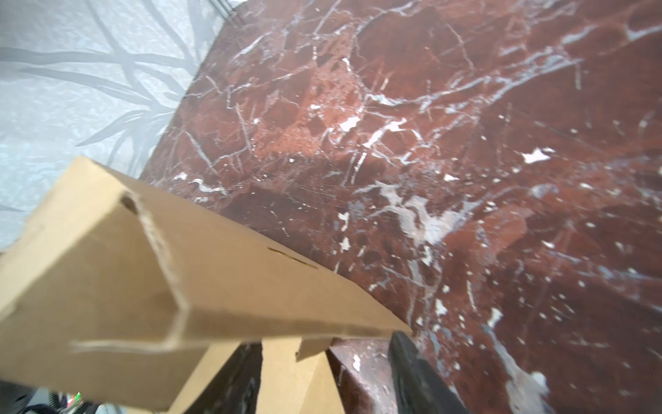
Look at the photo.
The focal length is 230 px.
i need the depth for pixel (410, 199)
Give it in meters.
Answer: It's roughly 0.185 m from the lens.
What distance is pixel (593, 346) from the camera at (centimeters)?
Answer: Somewhere near 11.2 cm.
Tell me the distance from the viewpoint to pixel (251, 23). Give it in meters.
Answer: It's roughly 0.522 m from the lens.
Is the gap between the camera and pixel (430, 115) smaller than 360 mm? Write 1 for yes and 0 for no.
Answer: 1
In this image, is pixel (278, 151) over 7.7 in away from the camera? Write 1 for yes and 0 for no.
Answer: 1
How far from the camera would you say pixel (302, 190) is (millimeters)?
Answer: I'd estimate 253 mm.
